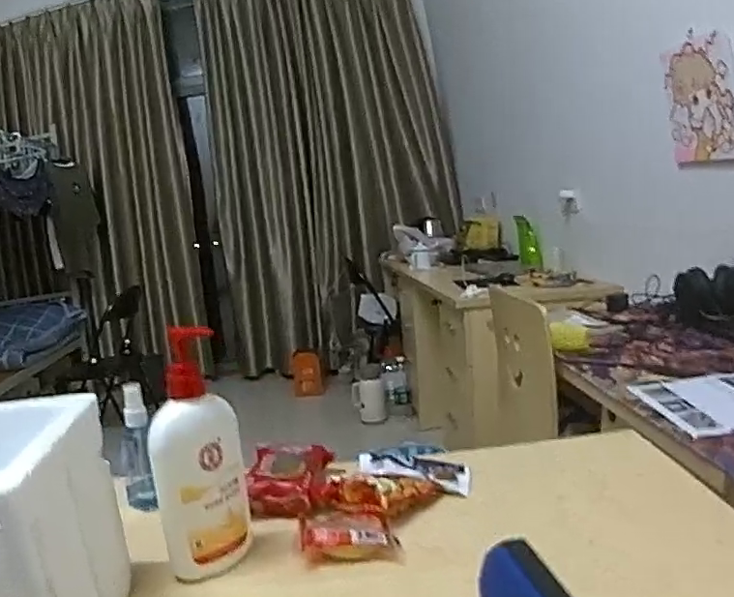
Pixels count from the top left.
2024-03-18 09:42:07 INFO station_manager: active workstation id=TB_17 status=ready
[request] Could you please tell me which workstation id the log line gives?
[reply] TB_17
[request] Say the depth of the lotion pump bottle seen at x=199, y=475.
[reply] 41.0 cm
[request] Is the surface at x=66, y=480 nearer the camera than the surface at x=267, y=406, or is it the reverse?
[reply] the surface at x=66, y=480
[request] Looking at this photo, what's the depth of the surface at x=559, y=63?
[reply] 202.9 cm
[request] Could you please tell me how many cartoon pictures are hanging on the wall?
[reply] There is one cartoon picture on the wall.
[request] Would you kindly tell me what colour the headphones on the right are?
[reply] The headphones are black.
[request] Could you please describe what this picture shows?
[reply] It shows a lived-in room with long curtains, desks along the wall, and a light wooden table in front holding a pump bottle, a spray bottle, a white foam box and some packaged items.
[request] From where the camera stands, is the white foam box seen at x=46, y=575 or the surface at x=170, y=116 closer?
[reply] the white foam box seen at x=46, y=575
